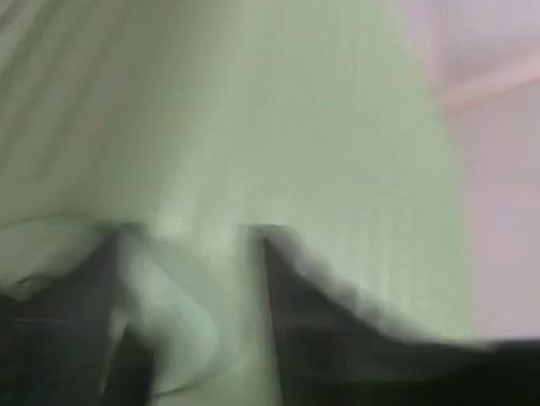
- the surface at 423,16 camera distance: 0.88 m
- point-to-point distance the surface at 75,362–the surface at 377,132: 0.32 m
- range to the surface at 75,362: 0.10 m
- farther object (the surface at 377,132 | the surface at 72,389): the surface at 377,132
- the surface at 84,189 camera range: 0.20 m
